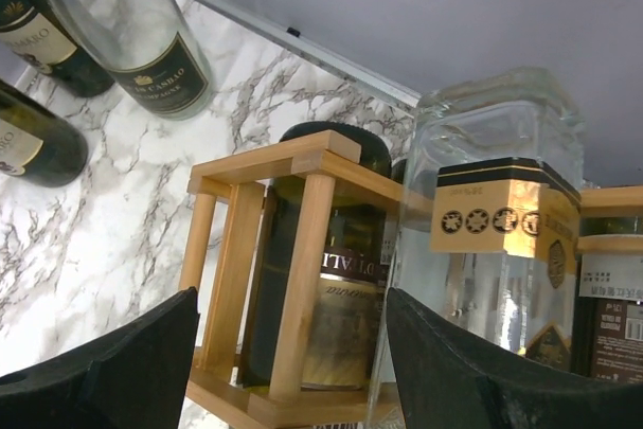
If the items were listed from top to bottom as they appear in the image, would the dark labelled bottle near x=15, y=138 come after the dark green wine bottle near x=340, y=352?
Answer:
no
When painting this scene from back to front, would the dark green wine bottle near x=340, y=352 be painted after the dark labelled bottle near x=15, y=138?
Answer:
yes
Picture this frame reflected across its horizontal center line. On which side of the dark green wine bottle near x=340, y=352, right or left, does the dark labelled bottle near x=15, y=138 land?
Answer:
left
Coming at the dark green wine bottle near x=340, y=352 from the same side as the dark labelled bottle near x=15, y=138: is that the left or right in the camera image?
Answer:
left
